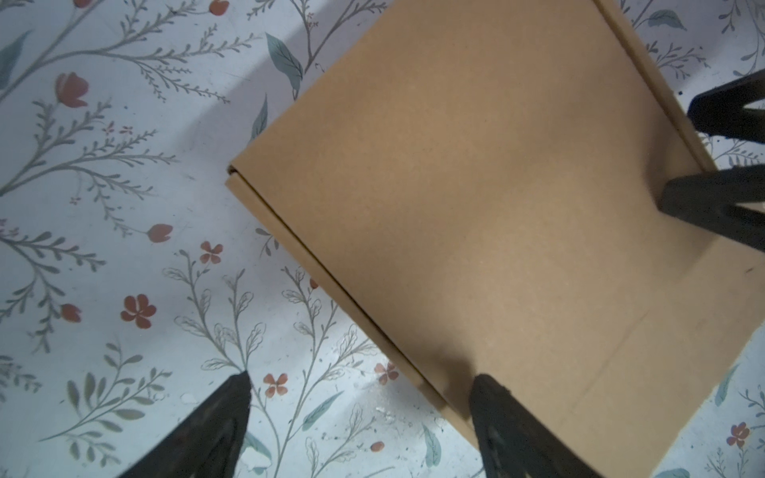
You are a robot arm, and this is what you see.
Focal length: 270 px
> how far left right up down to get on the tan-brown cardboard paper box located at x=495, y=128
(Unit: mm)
Right 51 millimeters, up 76 millimeters
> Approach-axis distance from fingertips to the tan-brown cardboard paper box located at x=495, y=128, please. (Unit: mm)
47 millimeters
